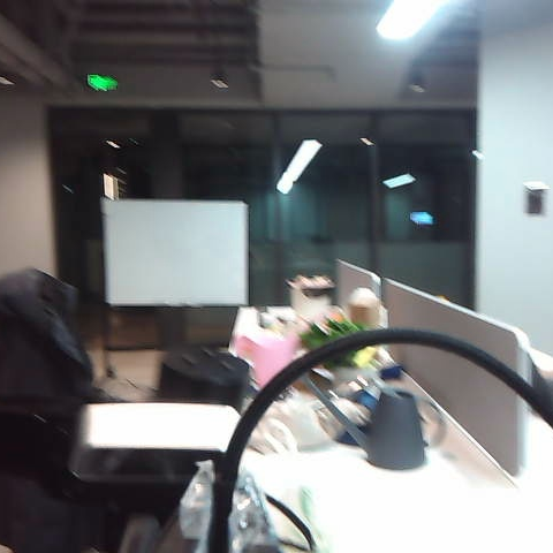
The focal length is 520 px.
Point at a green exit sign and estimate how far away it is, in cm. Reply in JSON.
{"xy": [101, 83], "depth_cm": 420.8}
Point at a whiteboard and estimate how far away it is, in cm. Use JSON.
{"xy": [174, 252], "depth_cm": 297.9}
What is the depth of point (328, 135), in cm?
433.0
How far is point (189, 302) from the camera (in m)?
3.004
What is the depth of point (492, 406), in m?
0.983
